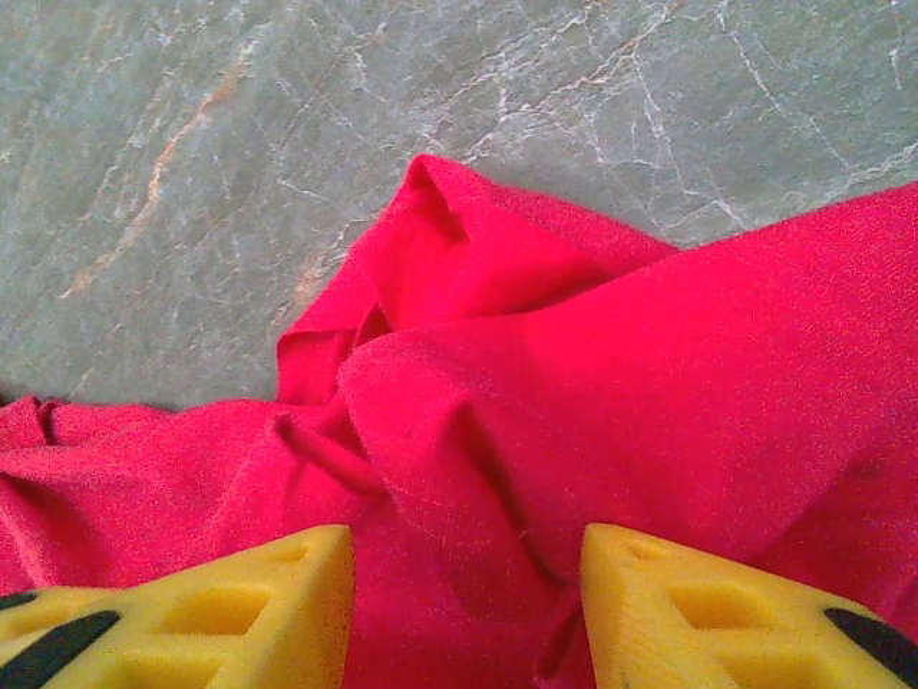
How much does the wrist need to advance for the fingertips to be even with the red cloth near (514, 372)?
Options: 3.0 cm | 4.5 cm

3.0 cm

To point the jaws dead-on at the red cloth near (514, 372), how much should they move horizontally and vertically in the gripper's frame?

Right by 1.0 cm / up by 1.7 cm

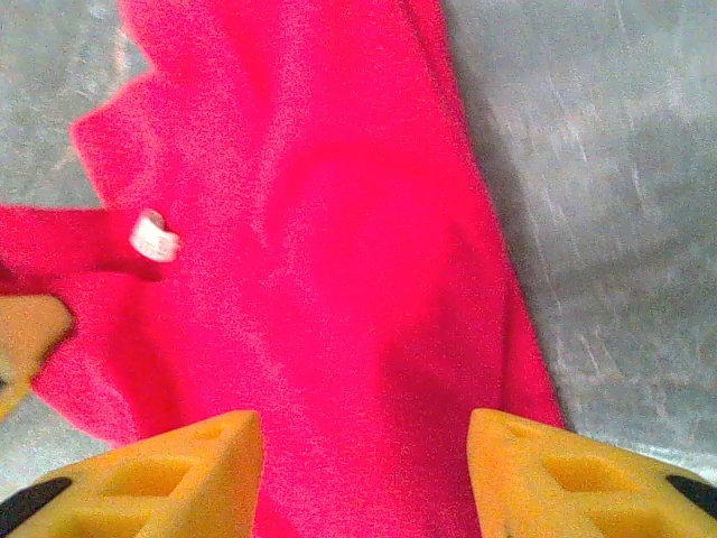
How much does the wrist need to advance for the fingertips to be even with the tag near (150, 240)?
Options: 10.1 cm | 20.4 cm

10.1 cm

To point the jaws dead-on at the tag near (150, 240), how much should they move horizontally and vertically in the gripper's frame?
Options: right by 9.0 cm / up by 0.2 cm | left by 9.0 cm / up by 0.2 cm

left by 9.0 cm / up by 0.2 cm

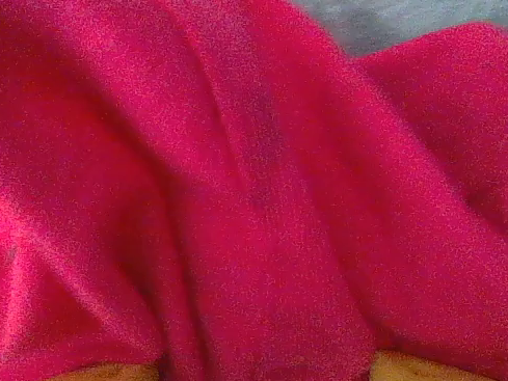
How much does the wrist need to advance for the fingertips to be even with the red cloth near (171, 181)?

0.6 cm

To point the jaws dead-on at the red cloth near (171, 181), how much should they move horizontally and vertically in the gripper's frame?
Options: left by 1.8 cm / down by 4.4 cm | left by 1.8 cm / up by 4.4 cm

left by 1.8 cm / up by 4.4 cm

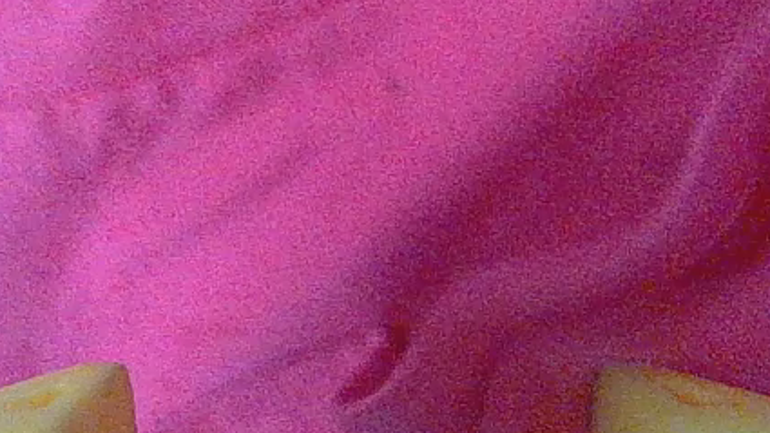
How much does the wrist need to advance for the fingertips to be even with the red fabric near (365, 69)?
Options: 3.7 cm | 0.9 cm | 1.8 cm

3.7 cm

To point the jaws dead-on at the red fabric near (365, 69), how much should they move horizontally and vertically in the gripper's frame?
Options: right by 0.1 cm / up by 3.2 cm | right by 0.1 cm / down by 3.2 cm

right by 0.1 cm / up by 3.2 cm

